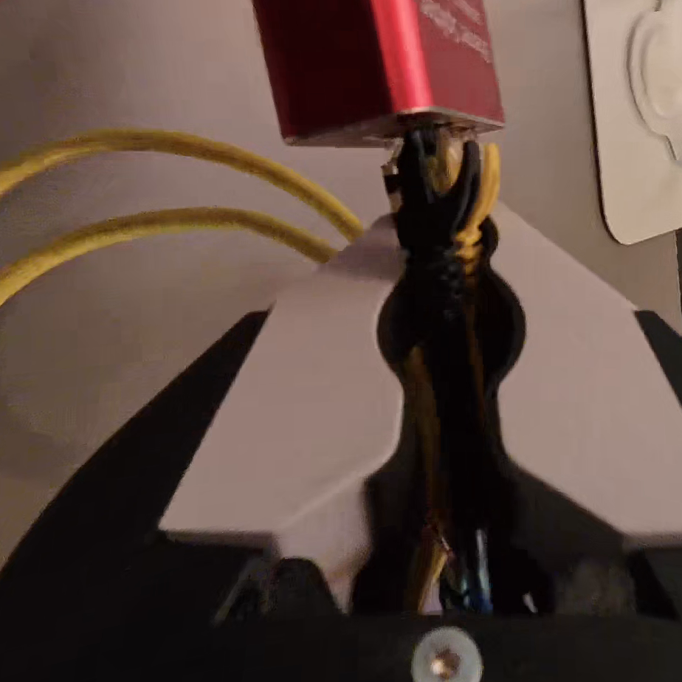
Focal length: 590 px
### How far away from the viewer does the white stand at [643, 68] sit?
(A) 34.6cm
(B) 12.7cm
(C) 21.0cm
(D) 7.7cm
A

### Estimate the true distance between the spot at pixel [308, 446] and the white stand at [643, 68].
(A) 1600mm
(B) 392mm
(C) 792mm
B

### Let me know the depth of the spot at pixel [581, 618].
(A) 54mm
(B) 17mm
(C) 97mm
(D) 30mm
A

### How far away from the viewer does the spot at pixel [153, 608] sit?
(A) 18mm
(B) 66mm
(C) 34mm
B

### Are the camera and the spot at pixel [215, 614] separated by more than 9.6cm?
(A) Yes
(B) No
B

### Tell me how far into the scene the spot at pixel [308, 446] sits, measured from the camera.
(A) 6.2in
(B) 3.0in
B

